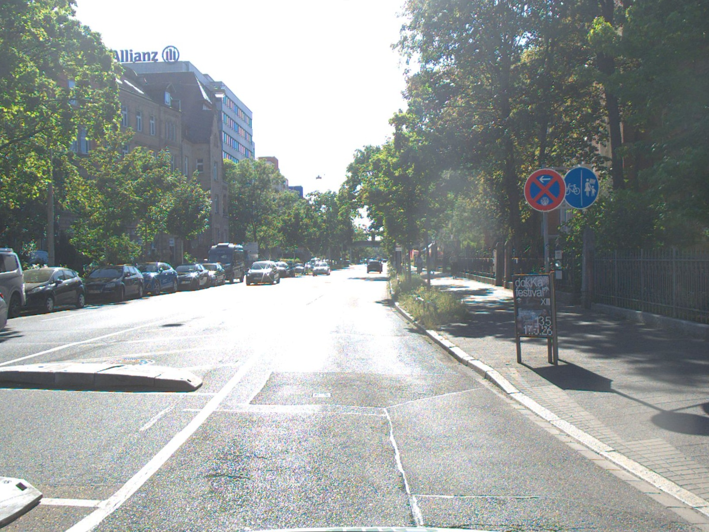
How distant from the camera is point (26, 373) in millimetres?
8793

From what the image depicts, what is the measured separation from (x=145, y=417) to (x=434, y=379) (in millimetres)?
4107

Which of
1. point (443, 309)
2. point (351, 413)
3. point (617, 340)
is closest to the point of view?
point (351, 413)

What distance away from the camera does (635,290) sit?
50.4ft

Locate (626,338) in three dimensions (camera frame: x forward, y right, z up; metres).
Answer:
(12.21, 4.62, -1.17)

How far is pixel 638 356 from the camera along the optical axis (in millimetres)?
10388

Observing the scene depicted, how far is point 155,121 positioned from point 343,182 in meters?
19.0

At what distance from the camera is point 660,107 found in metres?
15.6

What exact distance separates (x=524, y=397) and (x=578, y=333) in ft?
17.3

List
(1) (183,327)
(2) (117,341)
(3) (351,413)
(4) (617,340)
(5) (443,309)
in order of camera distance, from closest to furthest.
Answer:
(3) (351,413) → (4) (617,340) → (2) (117,341) → (1) (183,327) → (5) (443,309)

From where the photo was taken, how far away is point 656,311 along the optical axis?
556 inches

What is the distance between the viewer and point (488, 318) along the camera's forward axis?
17.0 meters

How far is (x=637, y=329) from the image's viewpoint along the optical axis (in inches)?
526

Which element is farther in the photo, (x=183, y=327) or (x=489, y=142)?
(x=489, y=142)

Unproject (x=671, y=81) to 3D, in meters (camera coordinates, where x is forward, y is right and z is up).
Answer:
(13.23, 5.82, 3.23)

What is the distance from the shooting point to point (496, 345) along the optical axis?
1246cm

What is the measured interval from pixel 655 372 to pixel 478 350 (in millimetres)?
3543

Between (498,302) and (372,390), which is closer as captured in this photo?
(372,390)

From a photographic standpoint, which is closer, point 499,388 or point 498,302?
point 499,388

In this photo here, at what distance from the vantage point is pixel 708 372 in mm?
8786

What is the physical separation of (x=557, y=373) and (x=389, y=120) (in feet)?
50.7

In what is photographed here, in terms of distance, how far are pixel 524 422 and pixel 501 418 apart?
243mm

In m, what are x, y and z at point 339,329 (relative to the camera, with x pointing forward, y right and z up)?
(16.36, -0.35, -1.38)
